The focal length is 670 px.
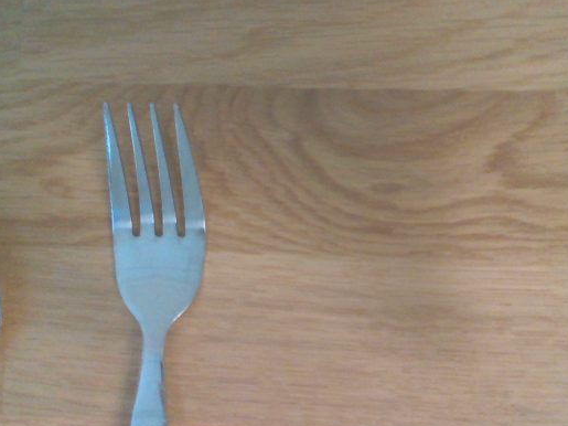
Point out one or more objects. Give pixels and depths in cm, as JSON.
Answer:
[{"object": "fork", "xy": [156, 281], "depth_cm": 19.9}]

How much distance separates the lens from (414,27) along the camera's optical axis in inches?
7.95

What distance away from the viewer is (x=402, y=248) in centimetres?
19.9

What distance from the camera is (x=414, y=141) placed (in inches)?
7.89

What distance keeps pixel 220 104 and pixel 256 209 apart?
1.33 inches

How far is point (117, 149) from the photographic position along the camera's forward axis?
204 millimetres

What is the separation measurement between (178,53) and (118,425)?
0.372 ft

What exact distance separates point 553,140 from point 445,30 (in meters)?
0.046

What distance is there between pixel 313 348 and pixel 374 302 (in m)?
0.023

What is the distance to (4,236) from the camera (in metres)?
0.206

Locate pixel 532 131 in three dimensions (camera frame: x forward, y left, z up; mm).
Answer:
(198, -74, 24)

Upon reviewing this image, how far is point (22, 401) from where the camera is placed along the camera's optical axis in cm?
20.3

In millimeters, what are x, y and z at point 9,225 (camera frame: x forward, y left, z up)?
(206, 83, -4)

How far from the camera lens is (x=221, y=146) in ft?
0.668

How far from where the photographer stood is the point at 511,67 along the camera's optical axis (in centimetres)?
20.0
